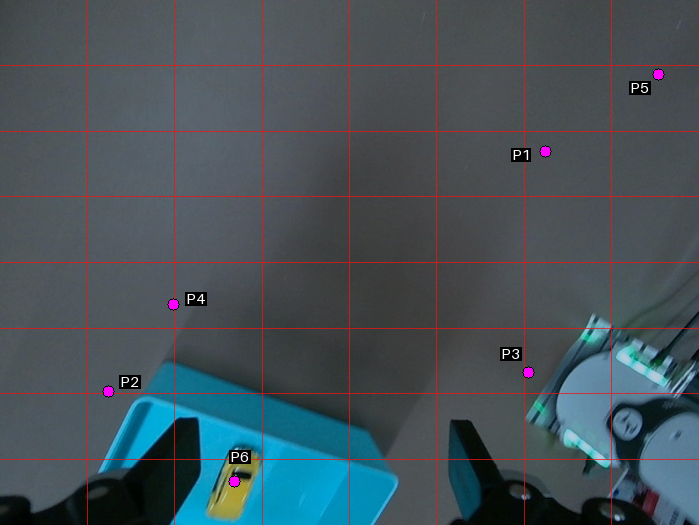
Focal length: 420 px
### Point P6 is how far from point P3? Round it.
Close to 45 centimeters.

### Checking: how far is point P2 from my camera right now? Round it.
I'd say 51 centimeters.

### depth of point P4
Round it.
Looks like 50 centimeters.

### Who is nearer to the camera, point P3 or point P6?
Point P6 is the nearer one.

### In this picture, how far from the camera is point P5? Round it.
Roughly 56 centimeters from the viewpoint.

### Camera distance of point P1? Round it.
Roughly 56 centimeters from the viewpoint.

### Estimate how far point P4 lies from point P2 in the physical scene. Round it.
~14 centimeters

